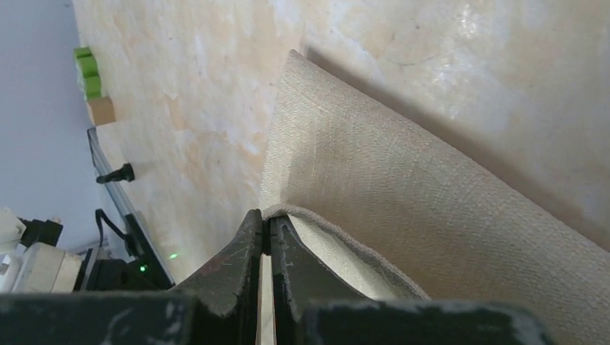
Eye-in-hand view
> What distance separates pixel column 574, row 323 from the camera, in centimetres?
~10.0 cm.
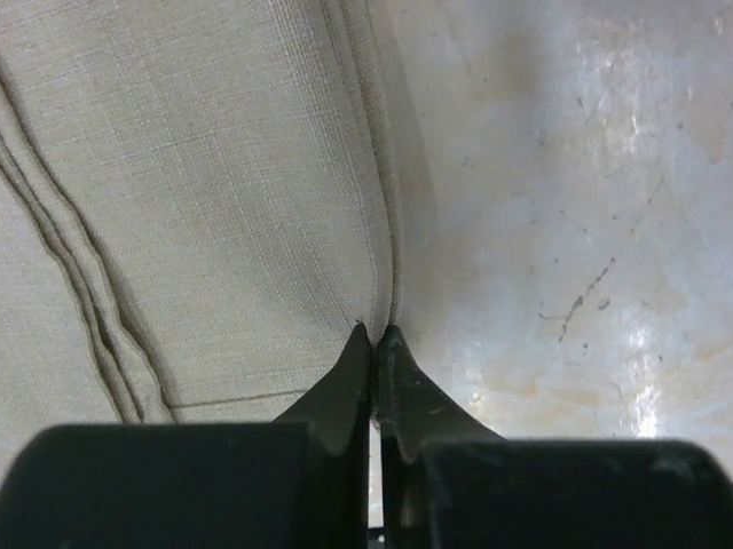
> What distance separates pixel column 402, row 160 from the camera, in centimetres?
~13.2 cm.
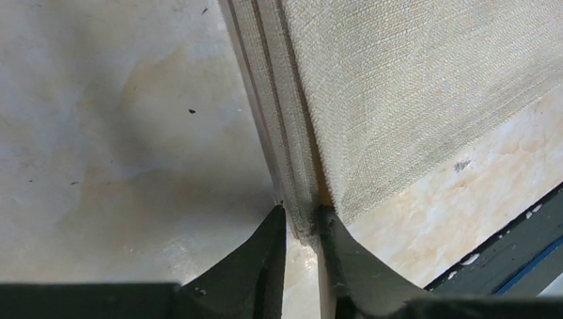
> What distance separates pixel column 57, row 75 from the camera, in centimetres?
~9.7 cm.
